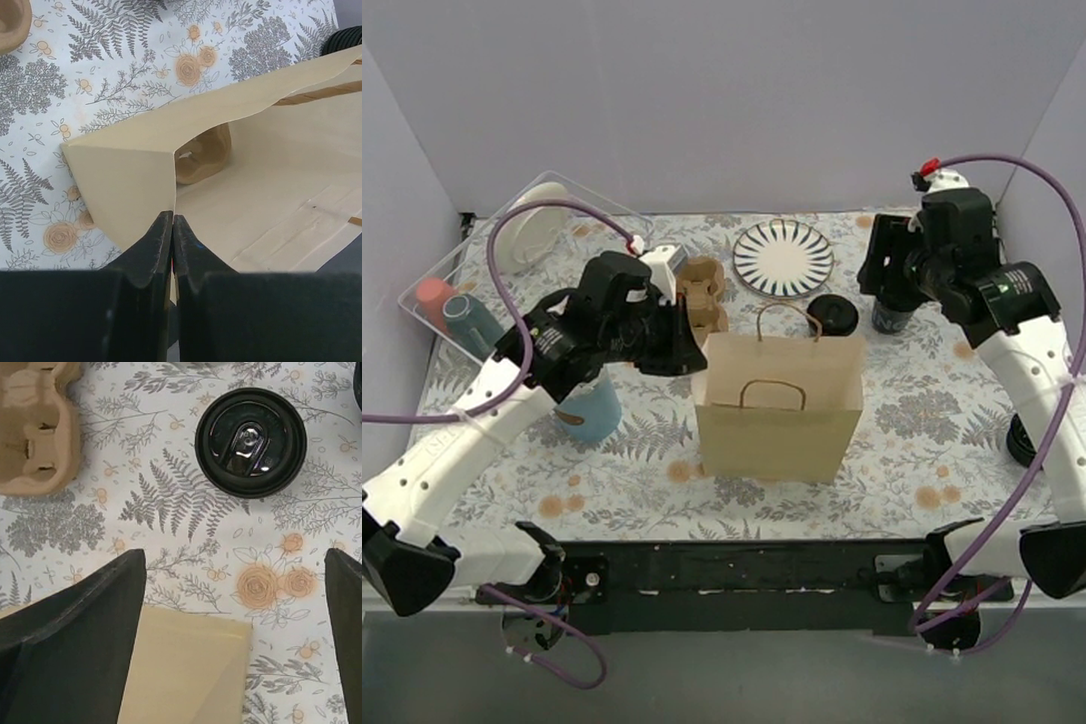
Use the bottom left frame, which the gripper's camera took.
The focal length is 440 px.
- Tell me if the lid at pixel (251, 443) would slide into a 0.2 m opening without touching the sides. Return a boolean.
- true
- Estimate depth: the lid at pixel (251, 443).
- 0.339 m
